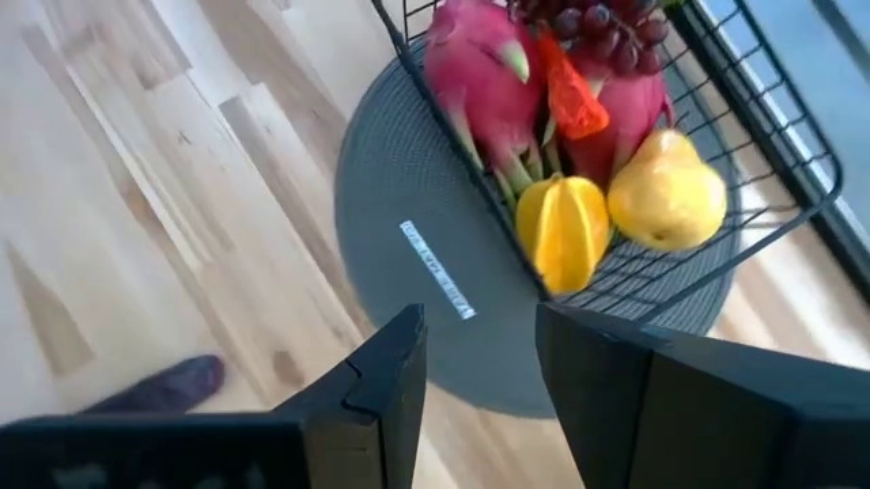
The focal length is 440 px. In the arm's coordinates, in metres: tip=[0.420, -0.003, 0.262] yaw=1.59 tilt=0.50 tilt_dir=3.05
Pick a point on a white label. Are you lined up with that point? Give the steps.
White label: at (457, 299)
Going straight down, the gripper lands at: (437, 309)
Error right in the picture: about 0.017 m
Error up in the picture: about 0.008 m
Picture right, in the arm's axes = (cos(yaw), sin(yaw)) = (cos(1.59), sin(1.59)) = (-0.019, 1.000)
Picture up, in the arm's axes = (-sin(yaw), cos(yaw)) = (-1.000, -0.019)
Move = error right * picture right + error up * picture up = 0.017 * (-0.019, 1.000) + 0.008 * (-1.000, -0.019) = (-0.008, 0.017) m
Goal = tip + move = (0.420, -0.003) + (-0.008, 0.017) = (0.412, 0.014) m
Length of the move = sqrt((-0.008)^2 + 0.017^2) = 0.019 m
Lined up (within 0.02 m)? 0.019 < 0.02, so yes
